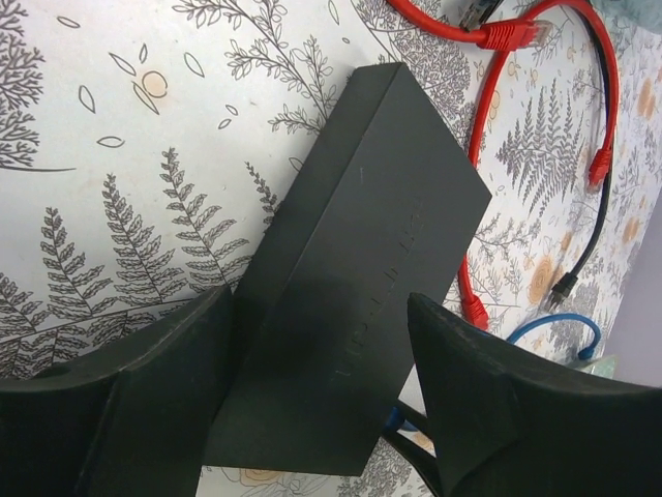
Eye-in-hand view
Would sliding the red connector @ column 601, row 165 a little leftward in the image bring it nearer to the red plug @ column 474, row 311?
Yes.
If this camera image were flipped horizontally twice, which side of the red connector would the red plug be on: right or left?
Left.
If this photo were flipped upside down, would the red plug appear below the red connector?
No.
